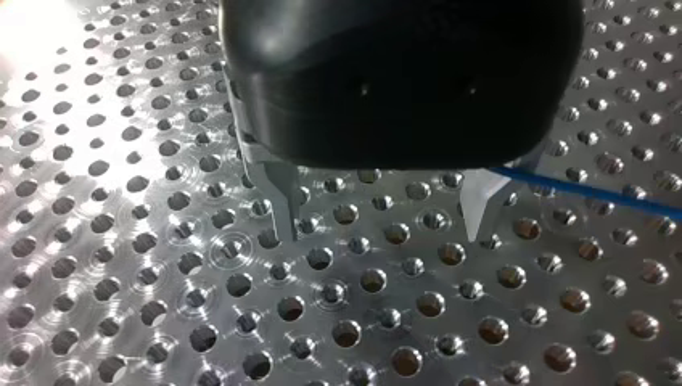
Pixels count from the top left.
Question: Checking: how far is the spot at x=176, y=184 from my camera right now? (in cm) Round it.
Answer: 19 centimetres

Question: Estimate the true distance between the spot at x=176, y=184 and the spot at x=594, y=293. (in cm) Round it.
Answer: 15 centimetres

Question: Can you tell how far the spot at x=118, y=137 is from the camera? (in cm) Round it.
Answer: 21 centimetres

Question: Tell me which of the spot at x=140, y=106 and the spot at x=2, y=290 is more distant from the lens.
Answer: the spot at x=140, y=106

Question: I'm wondering how far the spot at x=140, y=106 is from the spot at x=216, y=174. (in cm) Round it.
Answer: 6 centimetres

Question: Between the spot at x=52, y=184 and the spot at x=2, y=290, how far is it? (in cm) Round it.
Answer: 5 centimetres

